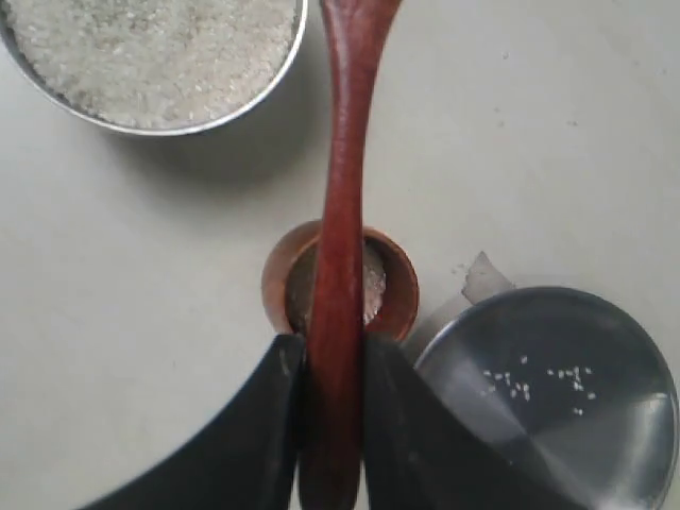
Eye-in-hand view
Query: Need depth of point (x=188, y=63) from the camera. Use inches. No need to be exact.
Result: approx. 10in
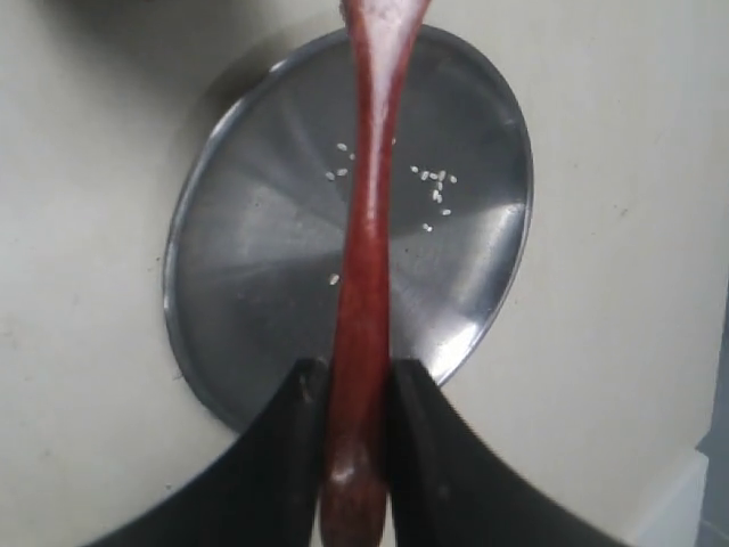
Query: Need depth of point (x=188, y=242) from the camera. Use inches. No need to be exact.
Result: approx. 8in
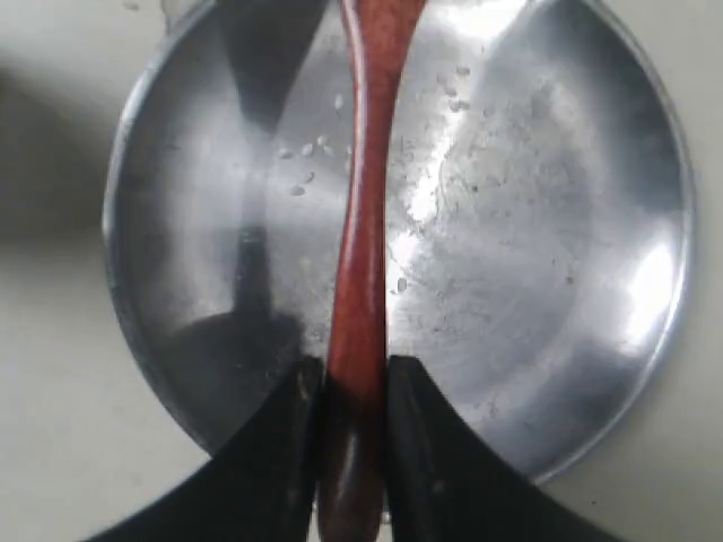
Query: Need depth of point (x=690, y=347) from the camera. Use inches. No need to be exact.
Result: approx. 9in
